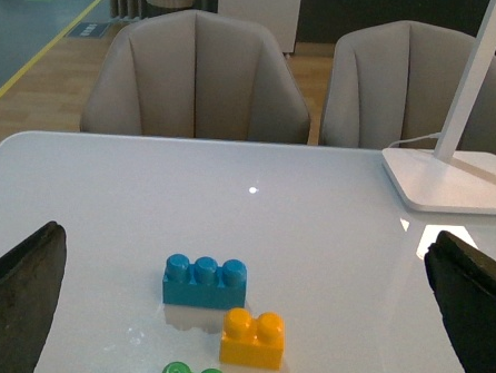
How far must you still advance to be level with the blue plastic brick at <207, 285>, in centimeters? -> 27.3 cm
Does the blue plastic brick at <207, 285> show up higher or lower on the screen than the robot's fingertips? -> lower
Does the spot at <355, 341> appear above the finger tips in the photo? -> no
